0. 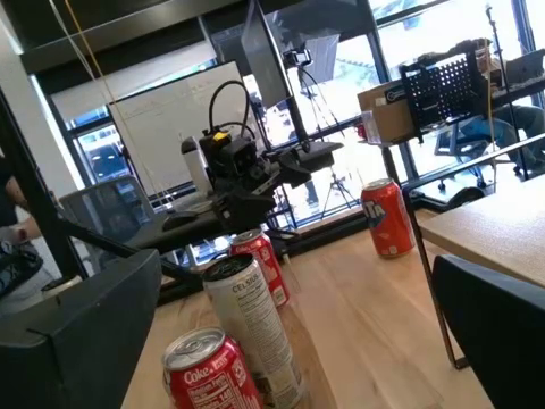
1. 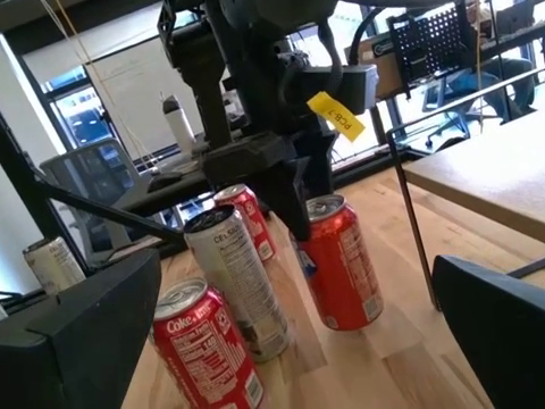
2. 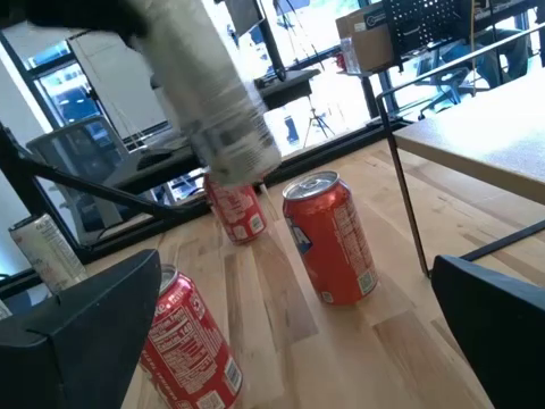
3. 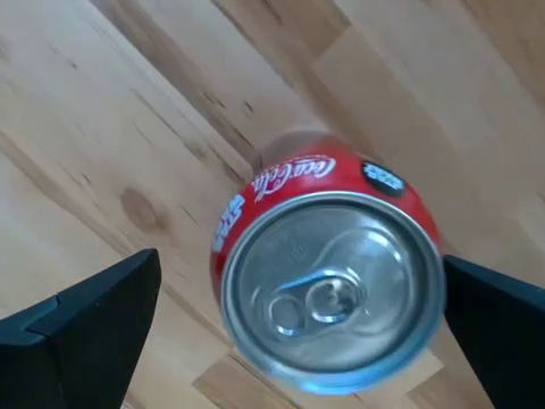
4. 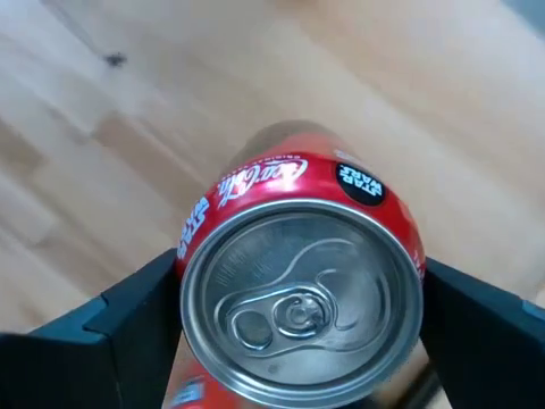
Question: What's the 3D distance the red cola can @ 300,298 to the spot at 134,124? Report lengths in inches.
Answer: 14.2 inches

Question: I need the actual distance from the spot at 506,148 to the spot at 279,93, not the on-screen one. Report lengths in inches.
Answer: 6.3 inches

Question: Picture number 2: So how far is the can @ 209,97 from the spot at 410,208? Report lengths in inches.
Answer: 7.7 inches

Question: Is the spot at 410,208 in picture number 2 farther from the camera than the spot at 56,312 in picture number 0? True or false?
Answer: true

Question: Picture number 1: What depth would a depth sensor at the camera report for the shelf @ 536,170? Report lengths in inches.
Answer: 8.7 inches

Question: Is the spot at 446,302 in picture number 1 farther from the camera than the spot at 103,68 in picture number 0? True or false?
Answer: false

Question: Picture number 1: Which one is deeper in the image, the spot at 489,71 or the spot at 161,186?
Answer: the spot at 489,71

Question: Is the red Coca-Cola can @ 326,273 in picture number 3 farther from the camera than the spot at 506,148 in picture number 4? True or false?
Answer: false

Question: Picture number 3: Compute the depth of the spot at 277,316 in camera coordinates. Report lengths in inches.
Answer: 3.6 inches

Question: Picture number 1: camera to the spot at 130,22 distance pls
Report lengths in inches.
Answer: 129.1 inches

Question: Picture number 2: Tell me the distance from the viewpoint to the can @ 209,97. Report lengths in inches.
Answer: 9.7 inches

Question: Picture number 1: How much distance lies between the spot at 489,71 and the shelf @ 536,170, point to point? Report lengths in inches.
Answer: 125.4 inches

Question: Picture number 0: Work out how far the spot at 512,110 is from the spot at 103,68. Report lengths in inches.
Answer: 137.0 inches

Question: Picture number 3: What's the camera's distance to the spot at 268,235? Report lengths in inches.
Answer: 3.5 inches

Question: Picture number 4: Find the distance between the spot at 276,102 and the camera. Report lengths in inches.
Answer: 9.7 inches

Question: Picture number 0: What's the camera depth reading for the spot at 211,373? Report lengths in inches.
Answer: 11.0 inches

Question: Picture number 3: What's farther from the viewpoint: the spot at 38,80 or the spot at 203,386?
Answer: the spot at 203,386

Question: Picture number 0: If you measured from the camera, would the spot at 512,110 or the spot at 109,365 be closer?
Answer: the spot at 109,365

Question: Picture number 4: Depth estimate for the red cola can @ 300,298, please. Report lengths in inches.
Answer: 3.2 inches

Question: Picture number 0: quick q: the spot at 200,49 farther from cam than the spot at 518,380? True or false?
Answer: true

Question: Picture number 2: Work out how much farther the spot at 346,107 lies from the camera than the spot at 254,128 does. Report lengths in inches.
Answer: 124.5 inches

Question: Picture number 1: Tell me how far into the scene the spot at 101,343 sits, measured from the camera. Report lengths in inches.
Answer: 2.9 inches

